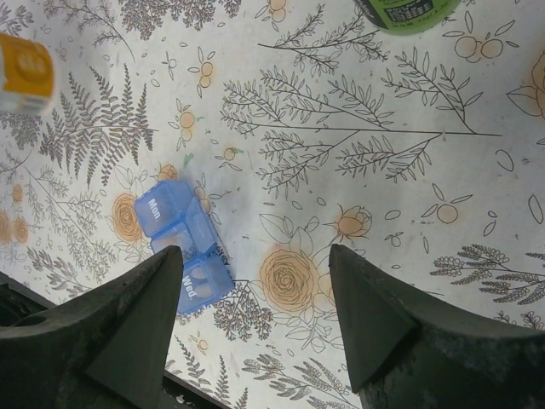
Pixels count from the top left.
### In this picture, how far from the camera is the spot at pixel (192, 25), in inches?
roughly 9.6in

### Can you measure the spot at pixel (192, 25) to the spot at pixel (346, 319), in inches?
roughly 8.4in

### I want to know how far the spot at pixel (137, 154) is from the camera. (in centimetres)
roughly 28.2cm

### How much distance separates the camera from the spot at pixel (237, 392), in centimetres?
roughly 25.6cm

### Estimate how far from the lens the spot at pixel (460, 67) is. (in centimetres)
roughly 17.3cm

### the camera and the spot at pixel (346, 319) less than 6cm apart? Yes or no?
no

